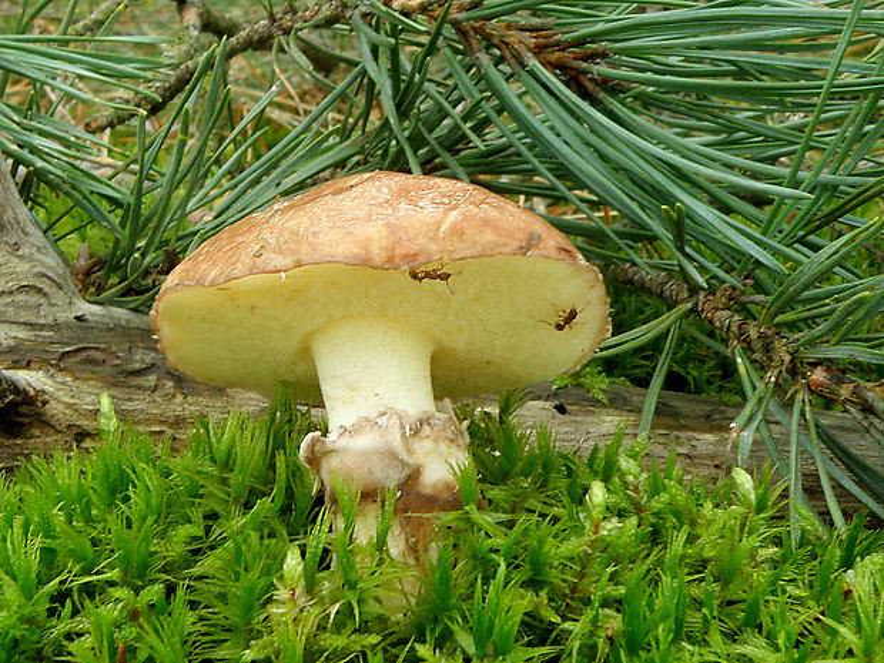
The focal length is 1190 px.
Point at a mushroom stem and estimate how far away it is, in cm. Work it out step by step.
Location: (384, 429)
Edges: (355, 318), (421, 561)
Size in the image = sqrt((421 - 355)**2 + (561 - 318)**2) = 252 px
Actual size ~ 4.2 cm
Depth = focal length * actual size / size in the image = 1190 * 4.2 / 252 = 19.8 cm
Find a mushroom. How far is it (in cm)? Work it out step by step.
Location: (387, 325)
Edges: (156, 325), (605, 325)
Size in the image = 605 - 156 = 449 px
Actual size ~ 7.4 cm
Depth = focal length * actual size / size in the image = 1190 * 7.4 / 449 = 19.6 cm
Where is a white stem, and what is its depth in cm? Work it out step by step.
Location: (372, 369)
Edges: (314, 357), (431, 382)
Size in the image = sqrt((431 - 314)**2 + (382 - 357)**2) = 120 px
Actual size ~ 2.0 cm
Depth = focal length * actual size / size in the image = 1190 * 2.0 / 120 = 19.8 cm
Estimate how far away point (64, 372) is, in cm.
23.1
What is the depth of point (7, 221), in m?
0.236
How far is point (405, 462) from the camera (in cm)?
19.3
